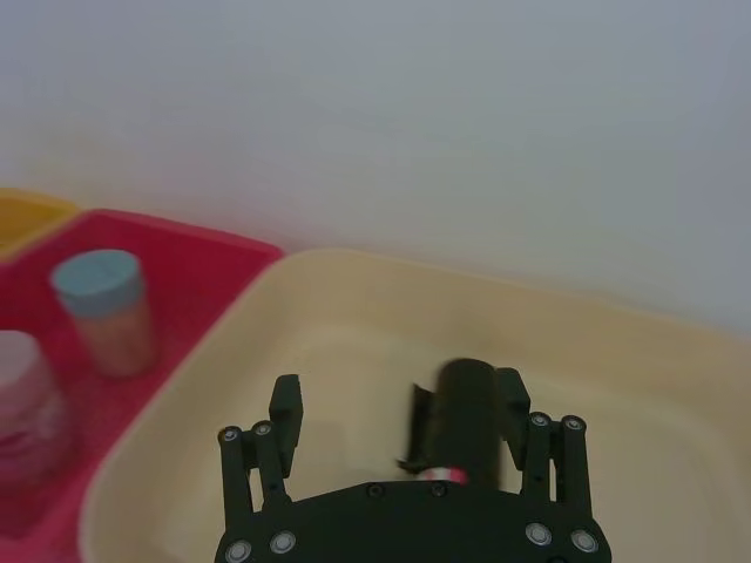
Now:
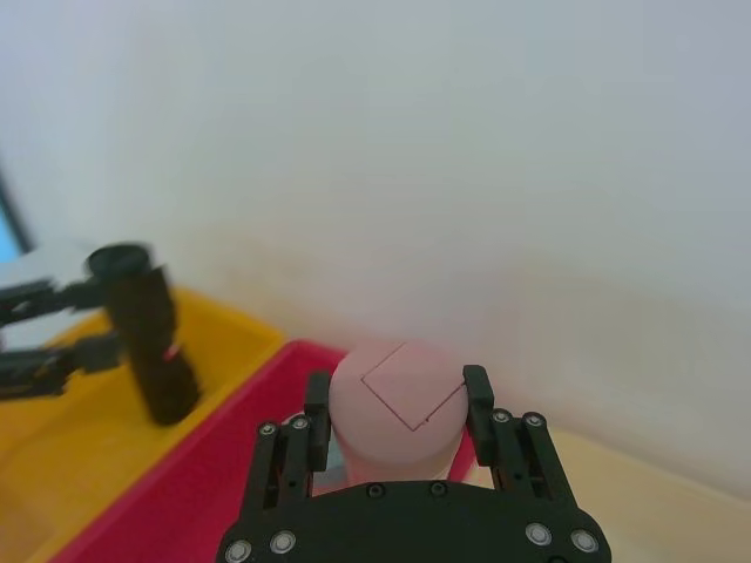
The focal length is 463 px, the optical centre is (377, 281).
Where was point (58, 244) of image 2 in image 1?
out of view
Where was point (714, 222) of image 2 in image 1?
[327, 57]
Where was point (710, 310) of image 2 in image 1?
[350, 137]
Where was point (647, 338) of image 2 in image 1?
[322, 177]
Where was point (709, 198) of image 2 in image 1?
[317, 37]
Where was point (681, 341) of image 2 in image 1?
[343, 172]
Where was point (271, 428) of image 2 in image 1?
on the gripper
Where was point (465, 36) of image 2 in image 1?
out of view
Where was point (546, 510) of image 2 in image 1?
on the gripper
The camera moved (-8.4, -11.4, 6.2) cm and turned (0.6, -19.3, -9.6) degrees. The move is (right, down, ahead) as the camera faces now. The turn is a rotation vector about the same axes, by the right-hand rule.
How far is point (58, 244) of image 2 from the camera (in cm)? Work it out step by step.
Match in image 1: out of view, so can't triangulate
Depth by eye ≈ 59.7 cm
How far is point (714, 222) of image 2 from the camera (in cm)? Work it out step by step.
Match in image 1: (327, 57)
Lens distortion: small
Corrected for the turn = (327, 57) rotated by (-0.6, 19.3, 9.6) degrees = (524, 63)
Disparity in x = 524 - 714 = -190 px
Pixels from centre = 524 - 377 = 147 px
Depth = (focal length × move right - pixels from centre × move ahead) / disparity = (463 × (-8.4) - 147 × 6.2) / (-190) = (-3889.2 - 911.4) / (-190) = -4800.6 / (-190) = 25.3 cm
